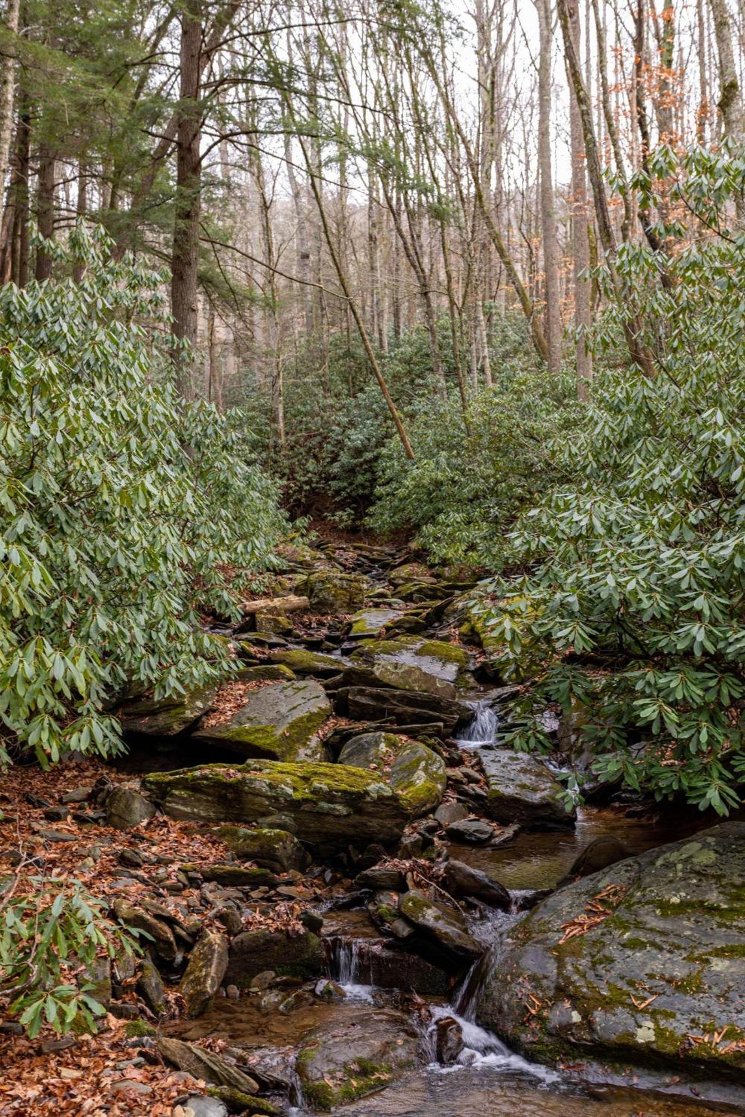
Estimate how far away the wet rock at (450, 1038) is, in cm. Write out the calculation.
Edges: (449, 1016), (449, 1065)
True size ≈ 32.2 cm
Size in the image = 1065 - 1016 = 49 px
Focal length ≈ 750 px
Depth = focal length * true size / size in the image = 750 * 32.2 / 49 = 492.9 cm
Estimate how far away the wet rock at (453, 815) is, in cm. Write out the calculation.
Edges: (434, 818), (466, 807)
True size ≈ 36.1 cm
Size in the image = sqrt((466 - 434)^2 + (818 - 807)^2) = 34 px
Depth = focal length * true size / size in the image = 750 * 36.1 / 34 = 796.3 cm
